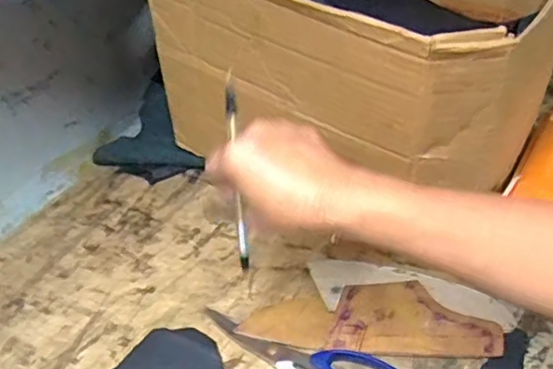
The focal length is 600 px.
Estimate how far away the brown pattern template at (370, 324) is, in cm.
51.3
